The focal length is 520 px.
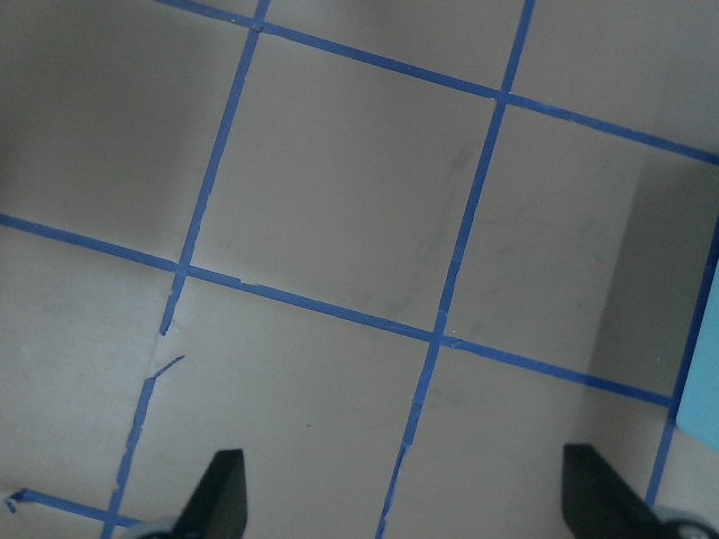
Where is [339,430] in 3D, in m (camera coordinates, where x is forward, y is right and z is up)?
(0.490, -0.021, -0.151)

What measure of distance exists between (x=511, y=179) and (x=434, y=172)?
0.074 meters

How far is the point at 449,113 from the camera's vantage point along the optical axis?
49.8 centimetres

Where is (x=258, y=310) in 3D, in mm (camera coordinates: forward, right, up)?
(490, -96, -38)

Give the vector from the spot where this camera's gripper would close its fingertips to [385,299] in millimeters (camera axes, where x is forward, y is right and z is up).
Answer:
(333, 11, 30)

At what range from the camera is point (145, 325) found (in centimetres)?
48.7

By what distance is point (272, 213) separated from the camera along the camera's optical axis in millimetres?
492

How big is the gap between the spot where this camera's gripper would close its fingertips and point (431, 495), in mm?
370

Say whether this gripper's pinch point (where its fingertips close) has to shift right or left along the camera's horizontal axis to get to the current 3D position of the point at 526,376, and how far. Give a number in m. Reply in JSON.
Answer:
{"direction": "right", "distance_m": 0.144}

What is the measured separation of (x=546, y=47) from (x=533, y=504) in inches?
17.18

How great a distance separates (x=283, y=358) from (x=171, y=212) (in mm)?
172

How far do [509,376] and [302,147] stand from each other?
0.292 m

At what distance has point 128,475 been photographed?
0.485 m

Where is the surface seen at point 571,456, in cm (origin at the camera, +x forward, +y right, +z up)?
(14.0, 5.6, -5.0)

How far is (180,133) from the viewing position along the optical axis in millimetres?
490

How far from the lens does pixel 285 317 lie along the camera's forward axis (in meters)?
0.491

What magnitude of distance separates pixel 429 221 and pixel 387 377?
0.153m

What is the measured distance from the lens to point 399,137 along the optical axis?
0.496m

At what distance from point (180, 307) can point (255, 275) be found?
0.076m

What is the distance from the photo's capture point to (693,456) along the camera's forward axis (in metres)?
0.498

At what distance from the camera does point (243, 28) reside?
0.493 m

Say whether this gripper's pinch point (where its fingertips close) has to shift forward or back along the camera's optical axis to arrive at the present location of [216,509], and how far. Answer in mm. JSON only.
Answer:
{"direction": "back", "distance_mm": 43}
